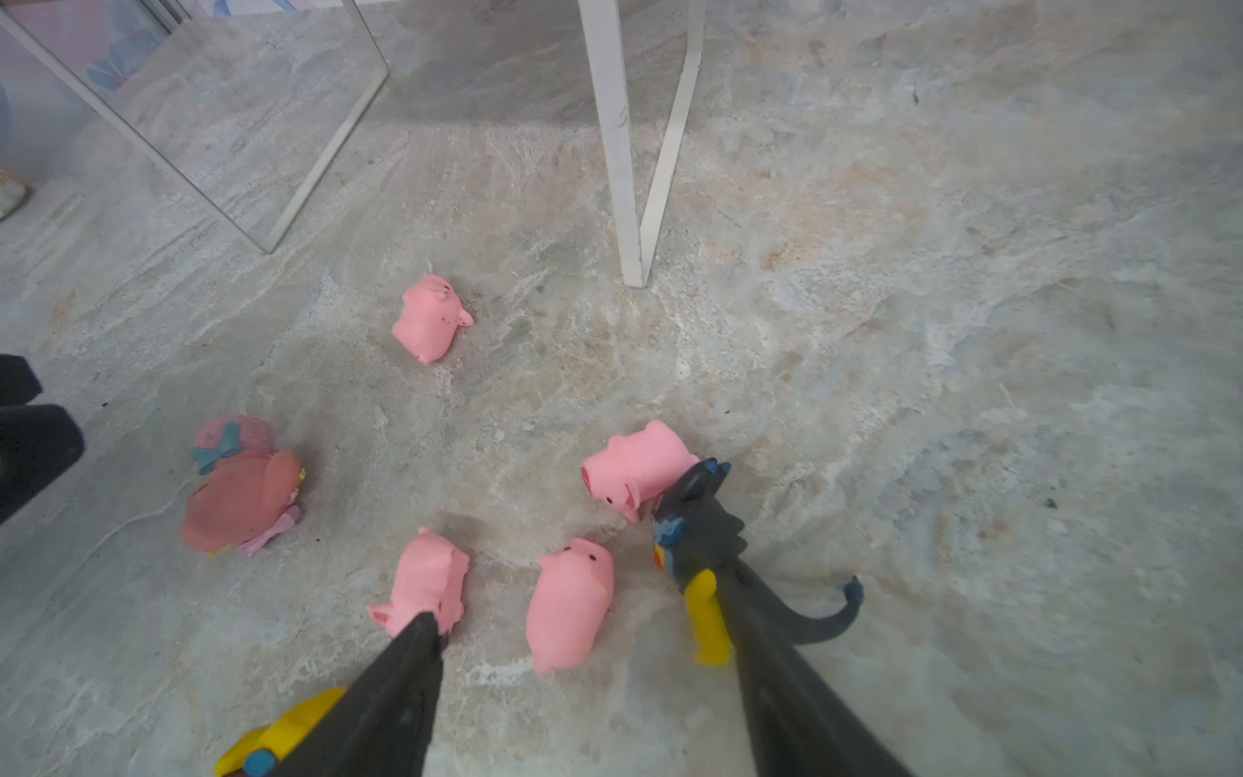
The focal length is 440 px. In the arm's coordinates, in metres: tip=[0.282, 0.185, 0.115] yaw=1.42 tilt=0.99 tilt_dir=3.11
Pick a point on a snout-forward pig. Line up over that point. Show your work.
Snout-forward pig: at (639, 467)
Spot straight below the gripper: (641, 646)
Error right in the picture ≈ 0.005 m
Error up in the picture ≈ 0.061 m
Picture right, in the arm's axes = (cos(yaw), sin(yaw)) = (cos(1.42), sin(1.42)) = (0.150, 0.989)
Picture up, in the arm's axes = (-sin(yaw), cos(yaw)) = (-0.989, 0.150)
Move = error right * picture right + error up * picture up = 0.005 * (0.150, 0.989) + 0.061 * (-0.989, 0.150) = (-0.060, 0.014) m
New position = tip + move = (0.282, 0.185) + (-0.060, 0.014) = (0.222, 0.199) m
Length of the move = sqrt((-0.060)^2 + 0.014^2) = 0.062 m
Lined up already (within 0.02 m)? 0.062 >= 0.02, so no
